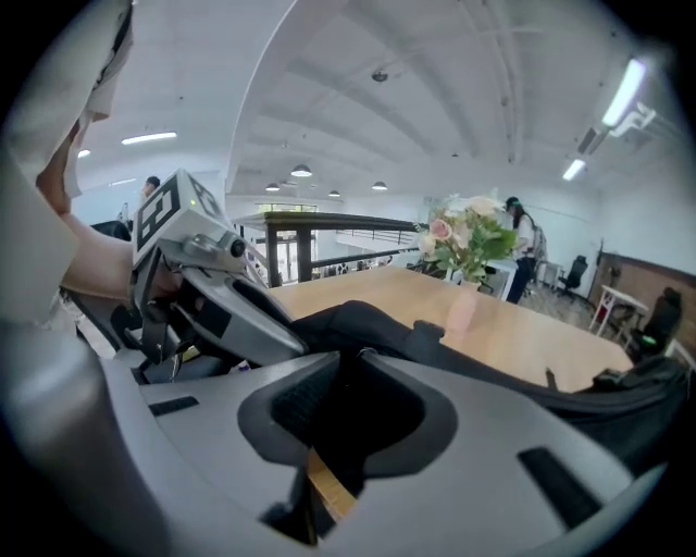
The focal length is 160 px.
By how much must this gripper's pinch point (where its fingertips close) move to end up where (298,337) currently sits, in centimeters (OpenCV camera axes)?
(-3.0, -0.8, 0.5)

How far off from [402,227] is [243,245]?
119.3 centimetres

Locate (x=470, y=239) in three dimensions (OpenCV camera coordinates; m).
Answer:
(0.222, -0.065, 0.258)

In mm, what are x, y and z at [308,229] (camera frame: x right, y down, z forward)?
(-184, -208, 710)

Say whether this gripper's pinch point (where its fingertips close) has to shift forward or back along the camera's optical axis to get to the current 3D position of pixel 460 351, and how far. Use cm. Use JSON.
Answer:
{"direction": "forward", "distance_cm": 18.2}

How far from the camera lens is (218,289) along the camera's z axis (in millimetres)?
95

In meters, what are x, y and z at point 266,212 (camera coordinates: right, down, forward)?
(-0.315, -0.240, 0.569)

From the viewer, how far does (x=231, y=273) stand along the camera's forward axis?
134mm

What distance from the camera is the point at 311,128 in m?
3.303

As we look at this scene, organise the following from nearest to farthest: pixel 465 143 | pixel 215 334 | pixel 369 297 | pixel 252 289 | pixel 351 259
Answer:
pixel 215 334
pixel 252 289
pixel 369 297
pixel 351 259
pixel 465 143

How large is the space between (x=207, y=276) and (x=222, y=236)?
2.03 inches

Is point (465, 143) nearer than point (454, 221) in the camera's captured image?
No

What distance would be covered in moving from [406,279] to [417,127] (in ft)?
15.164

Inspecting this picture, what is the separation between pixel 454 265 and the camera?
307 millimetres

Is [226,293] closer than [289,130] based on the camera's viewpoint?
Yes

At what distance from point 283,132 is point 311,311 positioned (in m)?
4.940

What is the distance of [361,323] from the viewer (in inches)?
4.72

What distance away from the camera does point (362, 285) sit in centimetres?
62.1

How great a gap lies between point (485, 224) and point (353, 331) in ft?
1.004

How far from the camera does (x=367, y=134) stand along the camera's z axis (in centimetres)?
362.7

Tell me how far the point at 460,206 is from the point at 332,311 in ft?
0.934

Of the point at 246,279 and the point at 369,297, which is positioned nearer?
the point at 246,279

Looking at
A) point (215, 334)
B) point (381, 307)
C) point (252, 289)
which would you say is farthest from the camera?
point (381, 307)

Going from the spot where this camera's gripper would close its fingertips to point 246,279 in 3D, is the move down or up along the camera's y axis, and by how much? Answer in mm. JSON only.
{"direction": "up", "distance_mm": 49}

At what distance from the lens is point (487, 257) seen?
0.938 feet

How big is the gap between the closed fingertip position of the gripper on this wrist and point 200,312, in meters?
0.095

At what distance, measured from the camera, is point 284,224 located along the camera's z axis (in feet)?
2.049
